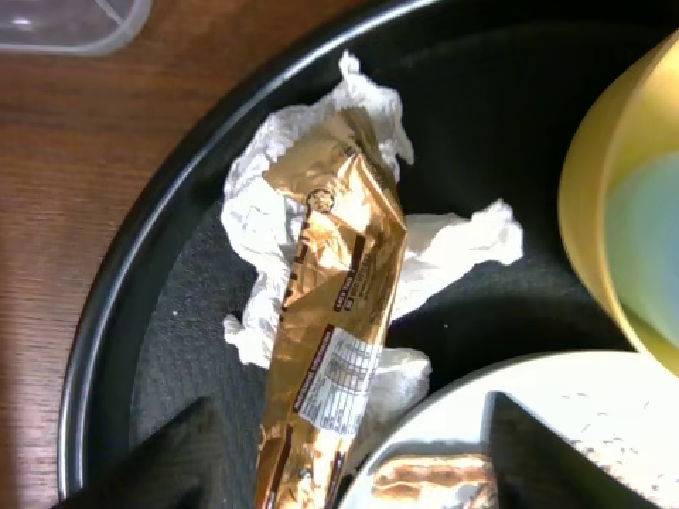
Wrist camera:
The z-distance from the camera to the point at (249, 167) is 141 mm.
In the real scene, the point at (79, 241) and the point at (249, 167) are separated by 75 mm, point to point.
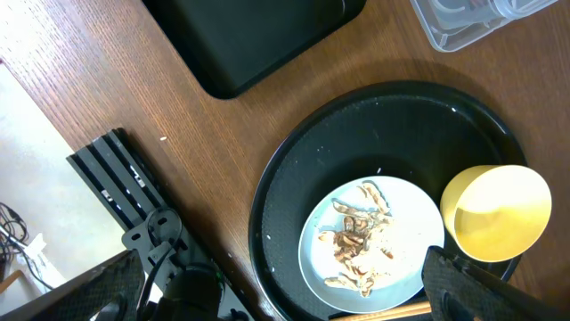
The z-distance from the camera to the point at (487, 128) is 355 mm.
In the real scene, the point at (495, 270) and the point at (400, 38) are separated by 338 mm, point to point.
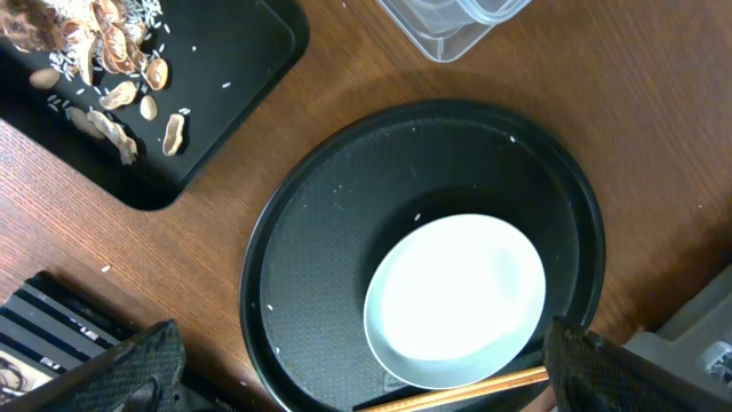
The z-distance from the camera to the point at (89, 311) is 310 mm.
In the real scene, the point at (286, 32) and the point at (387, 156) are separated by 130 mm, point to point.
